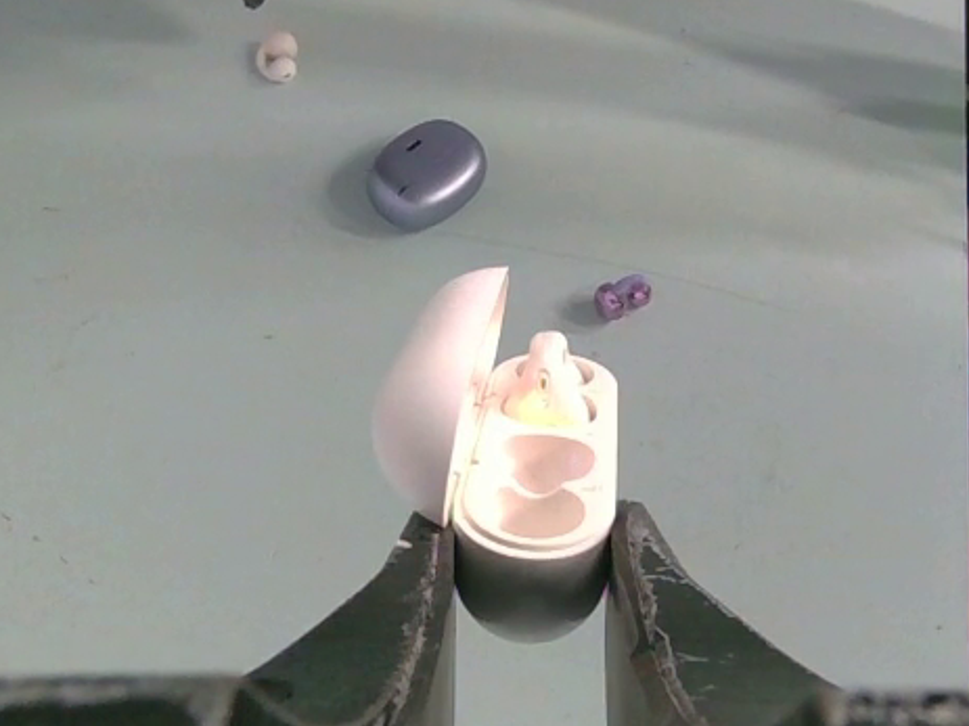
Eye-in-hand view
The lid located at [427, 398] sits 133mm from the camera.
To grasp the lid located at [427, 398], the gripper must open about 14mm.
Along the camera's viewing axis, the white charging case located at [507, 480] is 131mm out.
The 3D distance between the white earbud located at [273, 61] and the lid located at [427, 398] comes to 423mm.
